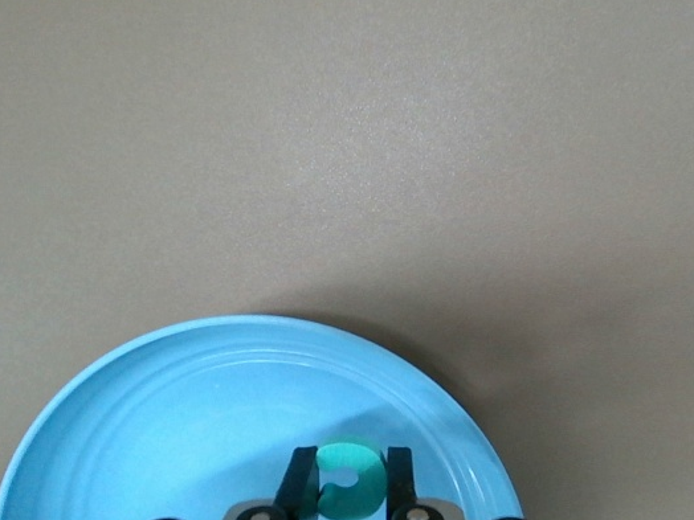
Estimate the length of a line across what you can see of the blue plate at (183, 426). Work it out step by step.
True size ≈ 15.6 cm
Edge pixels: (7, 471), (460, 407)
Size in the image = √((460 - 7)² + (471 - 407)²) = 457 px
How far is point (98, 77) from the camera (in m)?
0.193
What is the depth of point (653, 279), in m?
0.196
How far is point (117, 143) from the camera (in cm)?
19.5
